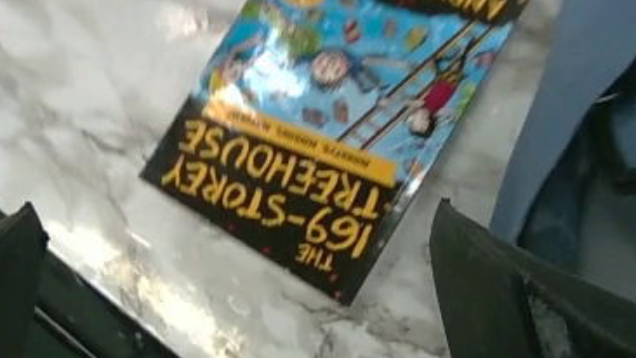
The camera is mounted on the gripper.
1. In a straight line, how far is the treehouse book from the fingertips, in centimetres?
21.9
